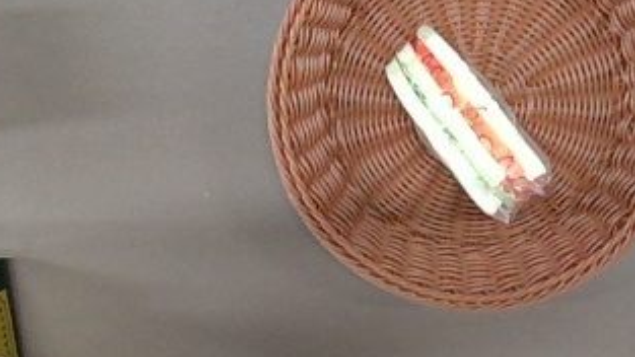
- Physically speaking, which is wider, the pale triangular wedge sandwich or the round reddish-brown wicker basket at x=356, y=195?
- The round reddish-brown wicker basket
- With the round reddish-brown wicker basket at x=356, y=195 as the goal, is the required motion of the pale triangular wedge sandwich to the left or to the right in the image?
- Left
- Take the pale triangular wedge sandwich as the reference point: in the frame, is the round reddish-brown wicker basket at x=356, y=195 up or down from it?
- Down
